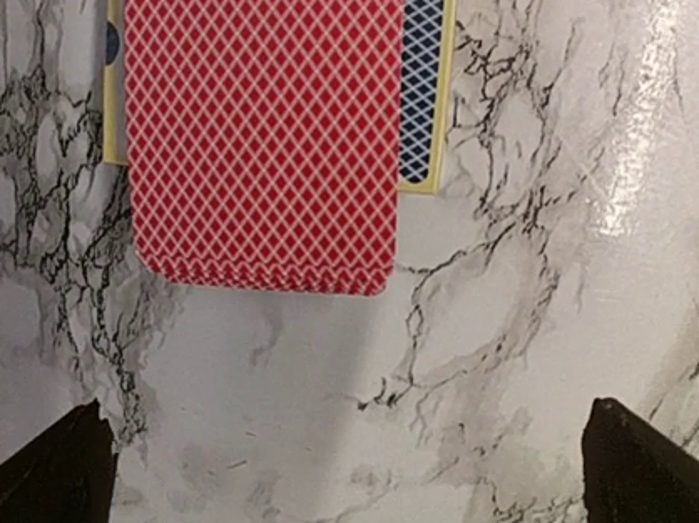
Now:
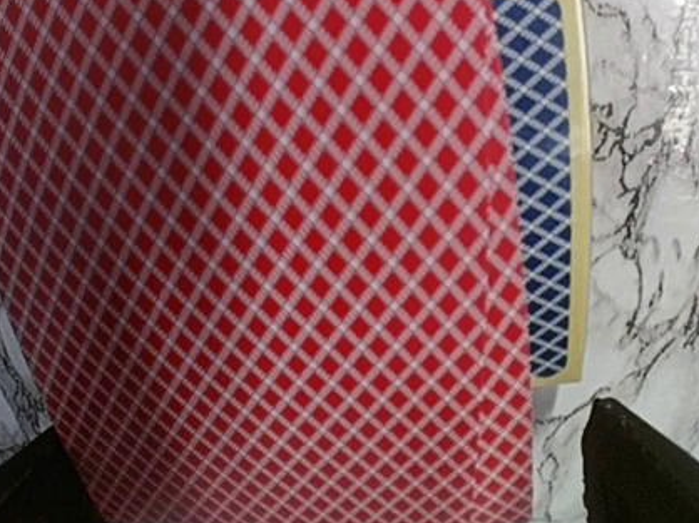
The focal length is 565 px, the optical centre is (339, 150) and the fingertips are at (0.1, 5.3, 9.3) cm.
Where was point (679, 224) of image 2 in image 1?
[521, 131]
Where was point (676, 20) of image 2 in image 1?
[529, 0]
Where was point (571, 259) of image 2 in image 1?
[434, 114]
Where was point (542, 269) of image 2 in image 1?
[416, 117]
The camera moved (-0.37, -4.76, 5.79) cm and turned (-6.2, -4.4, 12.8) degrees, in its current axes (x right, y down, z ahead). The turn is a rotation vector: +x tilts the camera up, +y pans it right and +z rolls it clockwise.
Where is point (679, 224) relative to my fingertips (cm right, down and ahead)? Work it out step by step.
Same point in image 1: (521, 131)
Lens distortion: large, but it mostly cancels out here
With the camera's turn undone = (521, 131) rotated by (6.2, 4.4, -12.8) degrees = (557, 22)
Shift in y = 22 - 224 = -202 px
Pixels from centre = 22 - 150 = -128 px
Depth = (focal length * move down - pixels from centre * move ahead) / shift = (565 * (-4.76) - (-128) * 5.79) / (-202) = (-2689.4 - (-741.12)) / (-202) = -1948.28 / (-202) = 9.6 cm
Right of the camera ~ 6.7 cm
Down from the camera ~ 1.5 cm
From the fingertips = (right, down, depth) - fingertips = (6.7, 1.5, 9.6) - (0.1, 5.3, 9.3) = (6.6, -3.8, 0.3) cm
Between the fingers? no
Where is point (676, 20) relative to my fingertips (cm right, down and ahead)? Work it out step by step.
Same point in image 1: (529, 0)
Lens distortion: large, but it mostly cancels out here
With the camera's turn undone = (529, 0) rotated by (6.2, 4.4, -12.8) degrees = (539, -119)
Shift in y = -119 - 20 = -139 px
Pixels from centre = -119 - 150 = -269 px
Depth = (focal length * move down - pixels from centre * move ahead) / shift = (565 * (-4.76) - (-269) * 5.79) / (-139) = (-2689.4 - (-1557.51)) / (-139) = -1131.89 / (-139) = 8.1 cm
Right of the camera ~ 5.6 cm
Down from the camera ~ -2.2 cm
From the fingertips = (right, down, depth) - fingertips = (5.6, -2.2, 8.1) - (0.1, 5.3, 9.3) = (5.5, -7.5, -1.2) cm
Between the fingers? no
